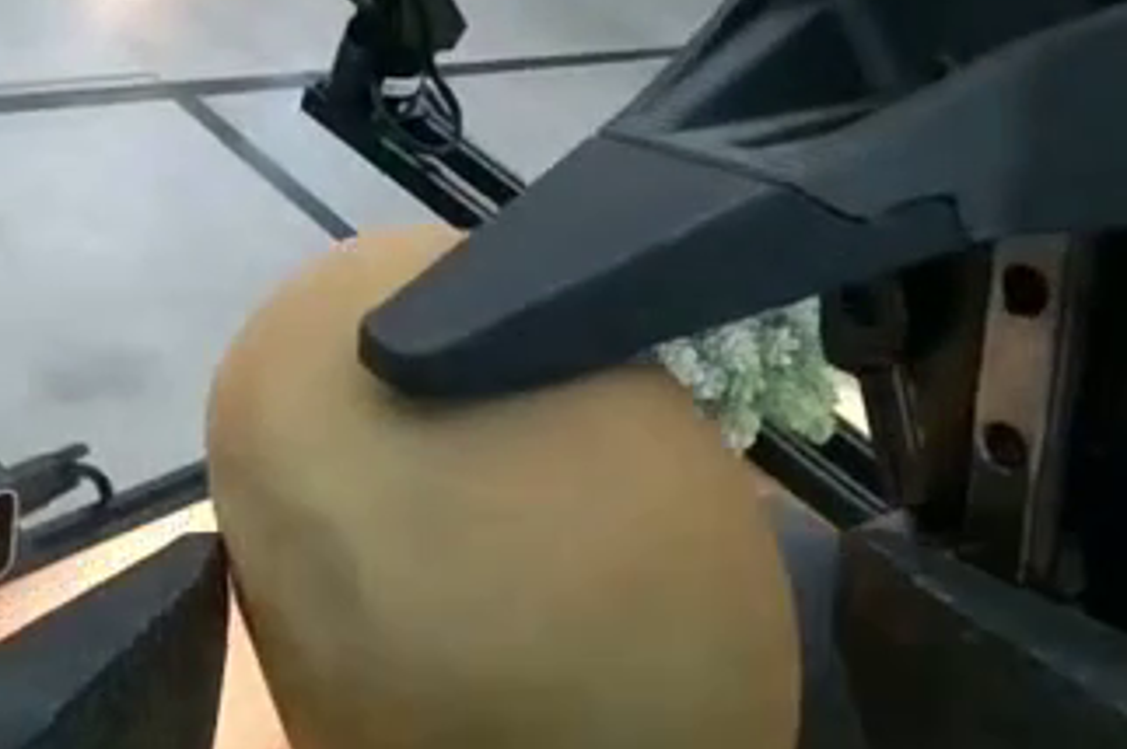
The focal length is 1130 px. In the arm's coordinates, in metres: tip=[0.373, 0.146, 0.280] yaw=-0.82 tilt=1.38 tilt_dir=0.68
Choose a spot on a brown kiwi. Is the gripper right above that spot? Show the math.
Brown kiwi: pixel (502, 589)
Spot straight below the gripper: (526, 574)
Offset right in the image ~ -0.008 m
Offset up in the image ~ -0.014 m
Image right, in the arm's axes = (cos(yaw), sin(yaw)) = (cos(-0.82), sin(-0.82)) = (0.682, -0.731)
Image up, in the arm's axes = (-sin(yaw), cos(yaw)) = (0.731, 0.682)
Move = offset right * image right + offset up * image up = -0.008 * (0.682, -0.731) + (-0.014) * (0.731, 0.682) = (-0.016, -0.004) m
Goal = tip + move = (0.373, 0.146) + (-0.016, -0.004) = (0.357, 0.142) m
Distance to move = sqrt((-0.016)**2 + (-0.004)**2) = 0.016 m
Lined up (within 0.02 m)? 0.016 < 0.02, so yes
